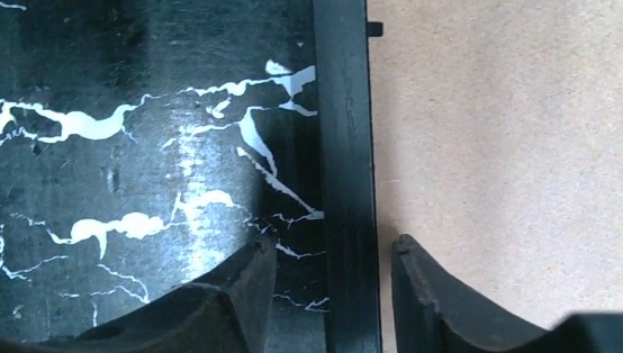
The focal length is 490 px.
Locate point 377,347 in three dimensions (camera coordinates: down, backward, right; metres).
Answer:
(0.054, -0.151, 0.021)

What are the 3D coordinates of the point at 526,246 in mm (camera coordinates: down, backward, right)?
(23, -151, 70)

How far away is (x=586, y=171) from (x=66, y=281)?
171 mm

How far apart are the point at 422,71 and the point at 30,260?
0.14 m

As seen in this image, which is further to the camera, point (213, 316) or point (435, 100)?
point (435, 100)

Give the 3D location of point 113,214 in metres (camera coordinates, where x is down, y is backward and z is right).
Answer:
(0.012, -0.160, -0.062)

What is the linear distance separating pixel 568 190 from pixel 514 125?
2.8 cm

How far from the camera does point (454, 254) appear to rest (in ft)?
0.50

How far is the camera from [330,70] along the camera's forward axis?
0.457 feet

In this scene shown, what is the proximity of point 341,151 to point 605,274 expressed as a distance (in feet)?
0.32

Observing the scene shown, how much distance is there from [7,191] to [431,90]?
134 mm

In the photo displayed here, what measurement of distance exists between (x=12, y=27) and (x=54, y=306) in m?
0.09

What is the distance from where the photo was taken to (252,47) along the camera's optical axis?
15.2cm

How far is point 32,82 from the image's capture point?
15.4 cm

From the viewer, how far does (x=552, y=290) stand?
15.4cm

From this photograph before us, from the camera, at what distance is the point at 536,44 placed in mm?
143

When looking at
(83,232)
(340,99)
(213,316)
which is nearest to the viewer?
(213,316)

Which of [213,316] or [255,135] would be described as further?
[255,135]

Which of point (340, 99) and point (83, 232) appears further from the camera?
point (83, 232)

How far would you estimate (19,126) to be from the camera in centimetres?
15.6

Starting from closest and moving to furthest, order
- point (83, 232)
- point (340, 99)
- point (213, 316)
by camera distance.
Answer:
point (213, 316) < point (340, 99) < point (83, 232)

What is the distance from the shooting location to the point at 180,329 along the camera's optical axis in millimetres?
77

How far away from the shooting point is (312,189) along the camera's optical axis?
0.16m
